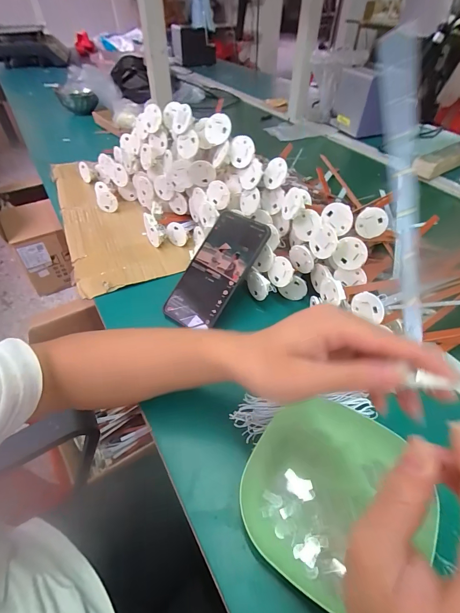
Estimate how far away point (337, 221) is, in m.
0.360
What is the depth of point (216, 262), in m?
0.400
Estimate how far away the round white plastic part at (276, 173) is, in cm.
41.1
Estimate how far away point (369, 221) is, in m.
0.401
